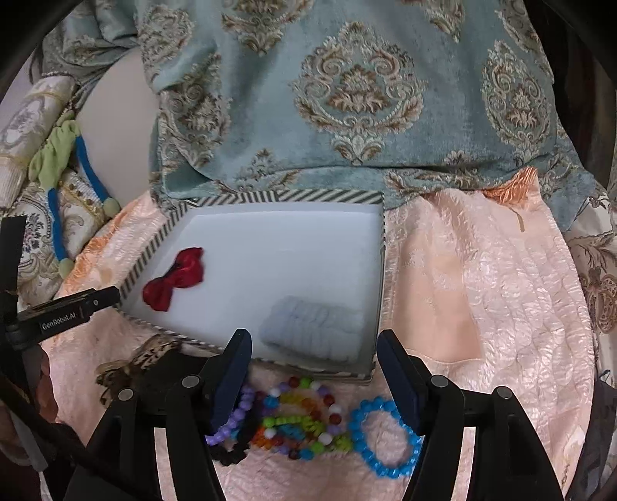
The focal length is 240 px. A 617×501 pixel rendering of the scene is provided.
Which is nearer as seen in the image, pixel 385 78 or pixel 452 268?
pixel 452 268

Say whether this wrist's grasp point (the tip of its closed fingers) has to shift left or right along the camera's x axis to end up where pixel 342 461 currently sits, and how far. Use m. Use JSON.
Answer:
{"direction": "right", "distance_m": 0.022}

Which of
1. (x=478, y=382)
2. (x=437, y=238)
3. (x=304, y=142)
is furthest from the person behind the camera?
(x=304, y=142)

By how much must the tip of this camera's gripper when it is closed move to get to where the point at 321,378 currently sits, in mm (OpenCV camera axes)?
(8, 47, 47)

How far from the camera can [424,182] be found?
0.974 ft

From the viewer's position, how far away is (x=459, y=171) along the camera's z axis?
0.309m

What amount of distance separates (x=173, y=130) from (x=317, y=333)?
1.515 feet

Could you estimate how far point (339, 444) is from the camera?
5.50 inches

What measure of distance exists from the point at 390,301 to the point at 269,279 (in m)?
0.134

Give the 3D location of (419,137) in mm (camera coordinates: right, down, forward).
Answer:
(170, -212, 299)

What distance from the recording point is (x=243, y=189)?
0.394 m

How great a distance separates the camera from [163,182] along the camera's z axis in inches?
16.47

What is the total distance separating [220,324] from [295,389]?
110 millimetres

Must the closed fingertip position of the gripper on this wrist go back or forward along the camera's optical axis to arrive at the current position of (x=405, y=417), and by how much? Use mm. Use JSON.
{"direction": "back", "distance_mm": 61}

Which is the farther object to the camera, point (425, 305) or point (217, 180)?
point (217, 180)

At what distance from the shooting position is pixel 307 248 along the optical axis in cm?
28.8

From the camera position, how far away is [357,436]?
141 mm

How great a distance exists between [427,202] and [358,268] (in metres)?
0.149

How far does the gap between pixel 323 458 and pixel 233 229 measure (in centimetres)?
31.2

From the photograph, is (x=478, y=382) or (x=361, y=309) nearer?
(x=478, y=382)

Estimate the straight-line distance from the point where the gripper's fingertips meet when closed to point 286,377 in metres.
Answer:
0.085

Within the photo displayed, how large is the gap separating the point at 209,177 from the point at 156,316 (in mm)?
306

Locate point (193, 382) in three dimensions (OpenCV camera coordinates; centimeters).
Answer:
(-4.0, 3.8, 6.8)

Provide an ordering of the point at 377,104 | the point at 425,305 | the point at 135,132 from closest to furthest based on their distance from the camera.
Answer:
the point at 425,305, the point at 377,104, the point at 135,132

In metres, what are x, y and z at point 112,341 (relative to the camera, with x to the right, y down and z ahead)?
(-0.276, 0.095, 0.235)

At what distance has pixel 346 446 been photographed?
0.139m

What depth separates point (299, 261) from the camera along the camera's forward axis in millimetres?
276
